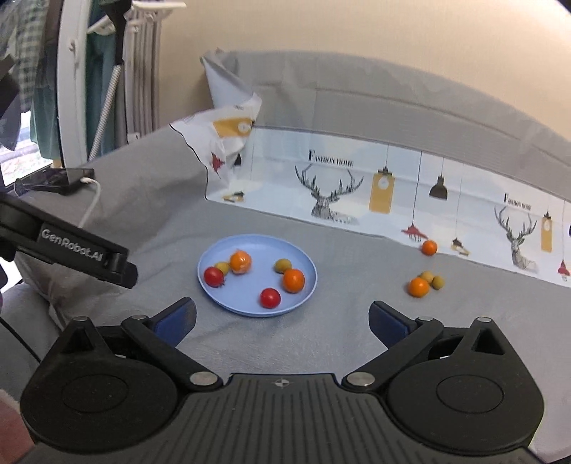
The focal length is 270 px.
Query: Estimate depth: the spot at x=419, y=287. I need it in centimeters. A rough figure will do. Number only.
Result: 43
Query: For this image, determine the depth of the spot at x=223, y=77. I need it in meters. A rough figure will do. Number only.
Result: 0.68
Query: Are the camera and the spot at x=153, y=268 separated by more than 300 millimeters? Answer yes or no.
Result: Yes
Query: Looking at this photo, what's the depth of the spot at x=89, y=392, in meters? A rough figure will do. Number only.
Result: 0.04
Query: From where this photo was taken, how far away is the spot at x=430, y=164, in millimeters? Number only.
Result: 635
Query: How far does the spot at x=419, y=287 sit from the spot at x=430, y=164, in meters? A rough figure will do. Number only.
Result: 0.39
